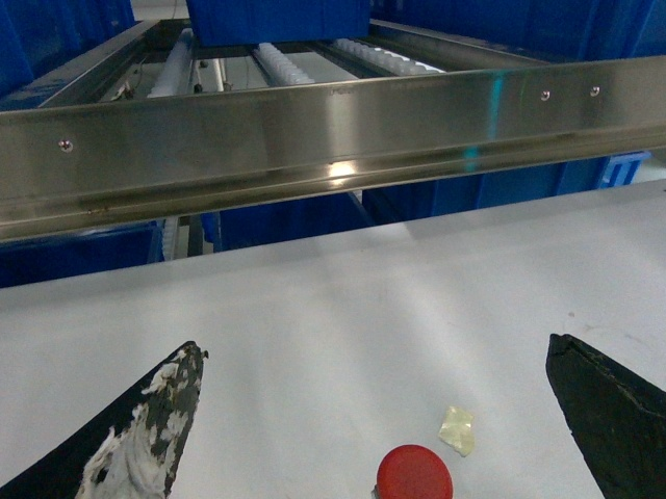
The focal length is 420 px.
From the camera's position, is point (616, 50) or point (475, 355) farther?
point (616, 50)

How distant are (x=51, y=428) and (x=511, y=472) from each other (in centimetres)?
32.9

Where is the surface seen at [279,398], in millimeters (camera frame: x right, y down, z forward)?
(-49, 109, 325)

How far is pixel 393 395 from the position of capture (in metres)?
0.328

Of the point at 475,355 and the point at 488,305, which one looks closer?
the point at 475,355

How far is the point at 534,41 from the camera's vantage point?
0.500m

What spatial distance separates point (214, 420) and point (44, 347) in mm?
172

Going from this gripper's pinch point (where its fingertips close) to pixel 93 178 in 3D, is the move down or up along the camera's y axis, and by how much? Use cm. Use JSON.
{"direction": "up", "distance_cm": 8.5}

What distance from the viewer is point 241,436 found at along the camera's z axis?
0.991 ft

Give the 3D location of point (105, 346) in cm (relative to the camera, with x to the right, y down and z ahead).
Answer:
(-20.3, 7.6, 35.8)

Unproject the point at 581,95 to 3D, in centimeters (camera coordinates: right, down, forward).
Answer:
(22.9, -15.7, 40.0)

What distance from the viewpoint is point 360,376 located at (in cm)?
34.0

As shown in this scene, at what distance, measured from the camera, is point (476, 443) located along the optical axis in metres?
0.300

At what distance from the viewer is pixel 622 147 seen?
17.91 inches

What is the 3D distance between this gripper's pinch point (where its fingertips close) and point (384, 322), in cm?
28.6

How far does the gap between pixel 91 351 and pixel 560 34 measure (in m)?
0.567

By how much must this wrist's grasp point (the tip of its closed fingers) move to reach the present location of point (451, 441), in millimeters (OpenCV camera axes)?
(69, 109, 200)

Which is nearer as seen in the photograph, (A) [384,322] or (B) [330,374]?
(B) [330,374]

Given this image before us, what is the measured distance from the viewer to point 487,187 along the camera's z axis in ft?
2.714

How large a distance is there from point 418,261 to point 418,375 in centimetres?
13.8

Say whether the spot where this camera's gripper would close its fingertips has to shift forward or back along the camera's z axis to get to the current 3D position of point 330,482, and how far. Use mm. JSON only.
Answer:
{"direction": "forward", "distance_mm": 179}

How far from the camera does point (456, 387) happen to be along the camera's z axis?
0.334 meters

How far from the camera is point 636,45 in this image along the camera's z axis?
0.411 m

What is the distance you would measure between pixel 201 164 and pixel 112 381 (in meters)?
0.188

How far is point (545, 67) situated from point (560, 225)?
19.6 cm

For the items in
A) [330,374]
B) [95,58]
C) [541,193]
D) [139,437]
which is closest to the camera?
[139,437]

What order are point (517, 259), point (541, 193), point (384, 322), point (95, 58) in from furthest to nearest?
point (541, 193)
point (95, 58)
point (517, 259)
point (384, 322)
